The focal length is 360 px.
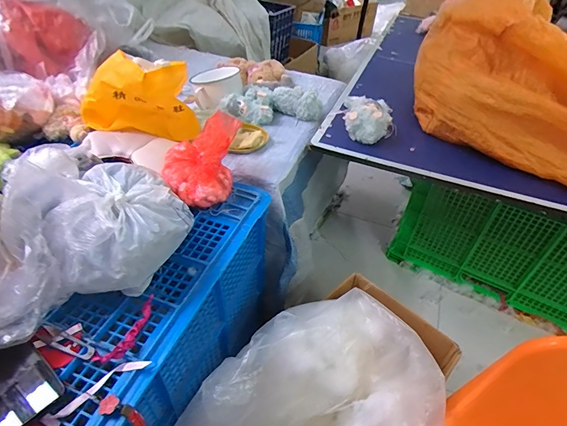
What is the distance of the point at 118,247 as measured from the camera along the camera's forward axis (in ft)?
1.664

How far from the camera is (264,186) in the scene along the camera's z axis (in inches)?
31.68

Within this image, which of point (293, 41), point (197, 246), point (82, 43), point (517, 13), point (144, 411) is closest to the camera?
point (144, 411)

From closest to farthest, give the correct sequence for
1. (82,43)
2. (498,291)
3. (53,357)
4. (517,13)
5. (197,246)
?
1. (53,357)
2. (197,246)
3. (517,13)
4. (82,43)
5. (498,291)

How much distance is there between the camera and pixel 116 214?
20.39 inches

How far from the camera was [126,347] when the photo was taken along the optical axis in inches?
18.88

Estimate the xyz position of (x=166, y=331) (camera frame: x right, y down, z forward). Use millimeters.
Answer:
(-168, 171, 518)

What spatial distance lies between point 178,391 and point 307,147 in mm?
595

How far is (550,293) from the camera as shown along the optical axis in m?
1.103

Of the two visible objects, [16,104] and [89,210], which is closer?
[89,210]

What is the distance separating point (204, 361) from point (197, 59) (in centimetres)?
104.6

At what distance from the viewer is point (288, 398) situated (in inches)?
25.25

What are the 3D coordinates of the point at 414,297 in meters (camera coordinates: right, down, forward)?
(0.446, 0.288, 1.221)

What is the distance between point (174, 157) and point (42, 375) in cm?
42.5

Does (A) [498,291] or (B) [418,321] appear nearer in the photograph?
(B) [418,321]

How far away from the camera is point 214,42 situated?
1519 millimetres

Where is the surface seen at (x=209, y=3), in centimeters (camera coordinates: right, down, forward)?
(-32.7, -92.2, 158.6)

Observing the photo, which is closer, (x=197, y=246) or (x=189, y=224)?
(x=189, y=224)

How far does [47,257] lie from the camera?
1.616ft

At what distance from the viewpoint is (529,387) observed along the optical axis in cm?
53.4

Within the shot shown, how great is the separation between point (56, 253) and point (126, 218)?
10.4 cm

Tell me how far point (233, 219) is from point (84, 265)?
27.9 cm

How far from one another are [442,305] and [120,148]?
1.113 meters
